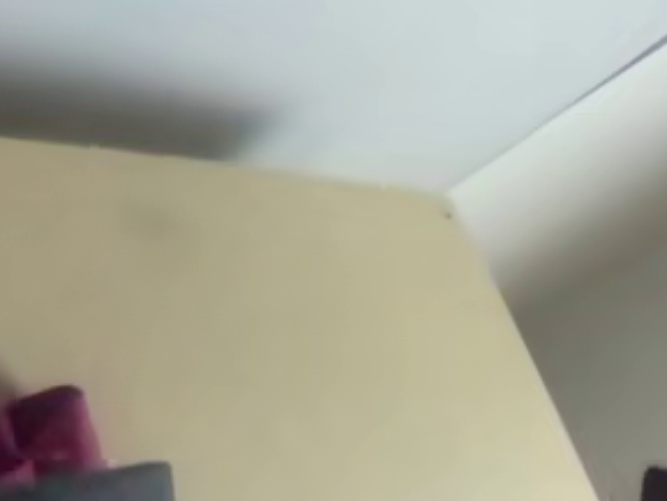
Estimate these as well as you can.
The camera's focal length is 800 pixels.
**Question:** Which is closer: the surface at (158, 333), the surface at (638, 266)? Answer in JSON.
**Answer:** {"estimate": "surface at (158, 333)"}

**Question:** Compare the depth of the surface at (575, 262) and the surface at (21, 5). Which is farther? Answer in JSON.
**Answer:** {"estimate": "surface at (575, 262)"}

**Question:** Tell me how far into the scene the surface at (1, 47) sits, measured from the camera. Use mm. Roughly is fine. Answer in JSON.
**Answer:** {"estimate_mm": 433}

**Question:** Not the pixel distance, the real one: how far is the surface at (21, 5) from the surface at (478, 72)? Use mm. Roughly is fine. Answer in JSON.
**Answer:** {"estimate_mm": 431}

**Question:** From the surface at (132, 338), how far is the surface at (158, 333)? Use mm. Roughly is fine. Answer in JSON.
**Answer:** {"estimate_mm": 15}

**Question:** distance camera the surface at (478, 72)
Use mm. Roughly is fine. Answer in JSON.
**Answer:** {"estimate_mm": 710}

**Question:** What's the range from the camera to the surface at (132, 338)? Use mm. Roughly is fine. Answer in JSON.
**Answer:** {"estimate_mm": 323}

